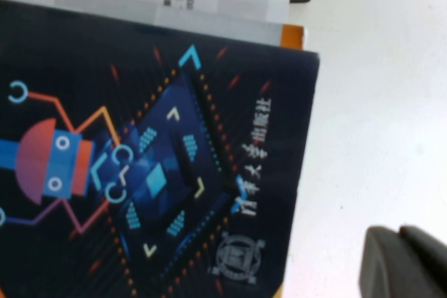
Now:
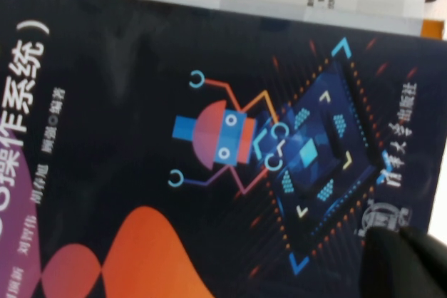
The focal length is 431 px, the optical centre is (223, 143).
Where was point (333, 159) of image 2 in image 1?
[183, 187]
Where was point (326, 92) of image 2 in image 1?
[174, 108]
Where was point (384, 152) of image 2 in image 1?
[238, 177]
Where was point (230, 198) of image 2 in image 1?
[64, 239]
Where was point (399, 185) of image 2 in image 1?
[254, 213]
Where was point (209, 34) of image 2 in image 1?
[32, 37]
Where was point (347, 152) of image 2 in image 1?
[199, 178]
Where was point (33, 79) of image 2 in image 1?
out of view
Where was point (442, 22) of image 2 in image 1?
[302, 28]
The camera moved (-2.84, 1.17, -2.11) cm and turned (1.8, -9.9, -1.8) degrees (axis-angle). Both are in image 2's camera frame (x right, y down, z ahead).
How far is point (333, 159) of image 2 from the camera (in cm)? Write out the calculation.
Same point in image 1: (183, 187)
Lens distortion: small
Corrected for the turn = (183, 187) rotated by (-1.8, 9.9, 1.8) degrees = (256, 201)
Shift in x = 256 − 333 = -77 px
Pixels from centre = 256 − 223 = 33 px
Depth = (focal length × move right − pixels from centre × move ahead) / shift = (431 × (-2.84) − 33 × (-2.11)) / (-77) = (-1224.04 − (-69.63)) / (-77) = -1154.41 / (-77) = 15.0 cm
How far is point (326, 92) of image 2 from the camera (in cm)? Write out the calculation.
Same point in image 1: (174, 108)
Lens distortion: small
Corrected for the turn = (174, 108) rotated by (-1.8, 9.9, 1.8) degrees = (250, 121)
Shift in x = 250 − 326 = -76 px
Pixels from centre = 250 − 223 = 27 px
Depth = (focal length × move right − pixels from centre × move ahead) / shift = (431 × (-2.84) − 27 × (-2.11)) / (-76) = (-1224.04 − (-56.97)) / (-76) = -1167.07 / (-76) = 15.4 cm
